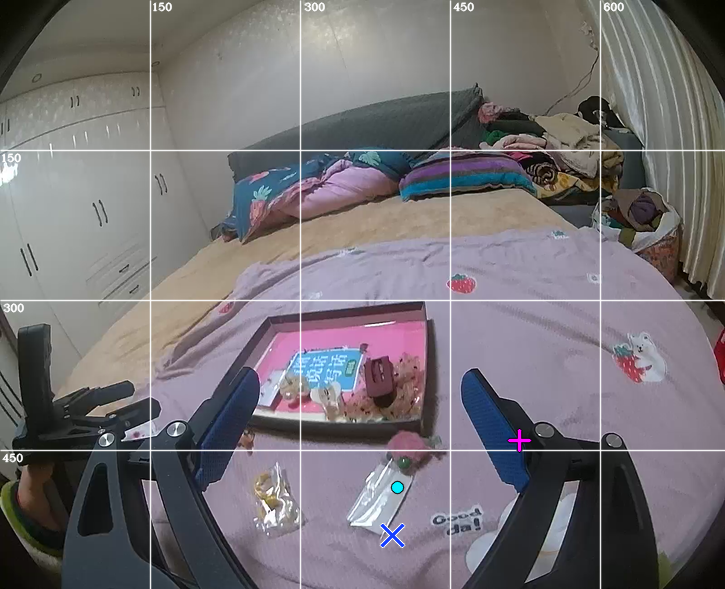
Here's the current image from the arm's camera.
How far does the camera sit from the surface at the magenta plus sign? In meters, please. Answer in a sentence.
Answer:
The distance from the camera to the surface at the magenta plus sign comes out to 0.066 m.
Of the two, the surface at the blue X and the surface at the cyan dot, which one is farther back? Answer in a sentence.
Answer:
Seen from the camera, of the surface at the blue X and the surface at the cyan dot the further one is the surface at the cyan dot.
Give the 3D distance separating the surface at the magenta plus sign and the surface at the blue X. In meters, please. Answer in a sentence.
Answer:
The distance separating the surface at the magenta plus sign and the surface at the blue X is roughly 0.214 m.
